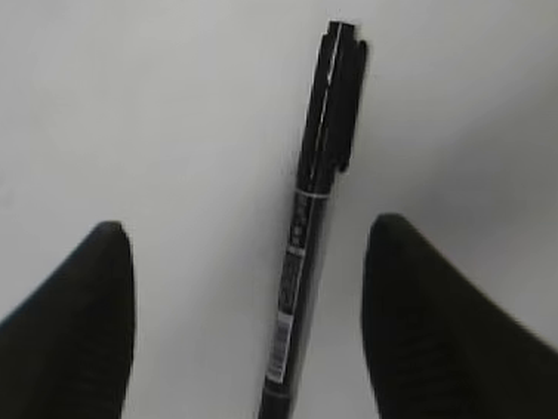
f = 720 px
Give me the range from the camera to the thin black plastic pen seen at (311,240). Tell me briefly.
8.3 inches or so.
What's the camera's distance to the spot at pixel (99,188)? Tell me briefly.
I'd estimate 8.8 inches.
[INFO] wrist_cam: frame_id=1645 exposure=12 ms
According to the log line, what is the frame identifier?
The frame identifier is 1645.
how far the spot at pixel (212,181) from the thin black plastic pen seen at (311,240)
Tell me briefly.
Straight line: 1.4 inches.
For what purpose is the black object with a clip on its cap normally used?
It is normally used for writing.
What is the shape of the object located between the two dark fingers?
The object is long, slender and straight.
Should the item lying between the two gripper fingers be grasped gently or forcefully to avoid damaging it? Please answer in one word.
Gently
